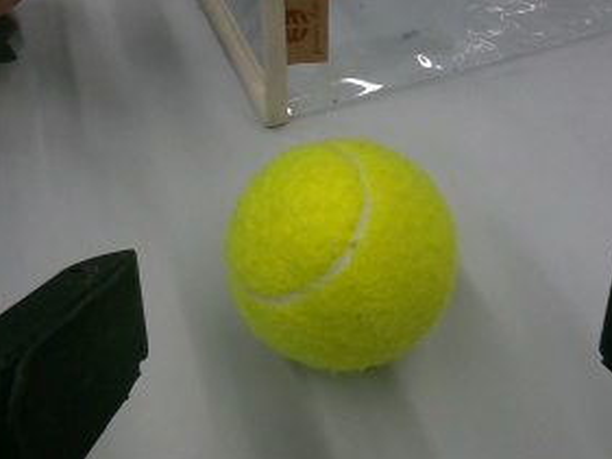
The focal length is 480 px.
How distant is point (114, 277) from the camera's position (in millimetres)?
79

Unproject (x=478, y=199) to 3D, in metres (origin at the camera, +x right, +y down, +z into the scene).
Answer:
(0.070, -0.012, 0.190)

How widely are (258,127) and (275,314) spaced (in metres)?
0.123

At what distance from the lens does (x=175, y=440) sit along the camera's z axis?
5.76 inches

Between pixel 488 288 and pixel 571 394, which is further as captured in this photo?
pixel 488 288

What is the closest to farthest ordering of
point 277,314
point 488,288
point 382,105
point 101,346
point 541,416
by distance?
point 101,346 < point 277,314 < point 541,416 < point 488,288 < point 382,105

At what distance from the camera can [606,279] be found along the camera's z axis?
0.167 meters

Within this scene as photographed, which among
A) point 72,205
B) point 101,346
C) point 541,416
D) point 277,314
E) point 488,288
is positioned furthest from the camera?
point 72,205

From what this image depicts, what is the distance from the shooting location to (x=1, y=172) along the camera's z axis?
20.9 cm

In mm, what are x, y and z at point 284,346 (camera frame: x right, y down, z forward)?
(-5, 30, 123)

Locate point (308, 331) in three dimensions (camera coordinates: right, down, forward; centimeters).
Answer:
(0.1, 2.5, 11.4)

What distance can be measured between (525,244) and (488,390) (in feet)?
0.197

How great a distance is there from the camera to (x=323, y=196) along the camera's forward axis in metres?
0.112

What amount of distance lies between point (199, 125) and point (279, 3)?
0.219 ft

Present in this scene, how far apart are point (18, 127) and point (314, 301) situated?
18.6 centimetres

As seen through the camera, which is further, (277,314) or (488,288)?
(488,288)

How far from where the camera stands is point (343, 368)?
12.4cm

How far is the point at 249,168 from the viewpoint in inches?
8.04

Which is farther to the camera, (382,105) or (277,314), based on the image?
(382,105)

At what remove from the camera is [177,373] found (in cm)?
15.8

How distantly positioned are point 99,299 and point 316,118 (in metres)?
0.161

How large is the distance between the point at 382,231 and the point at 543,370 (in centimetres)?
8.7

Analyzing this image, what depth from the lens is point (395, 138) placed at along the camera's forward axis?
0.210 meters
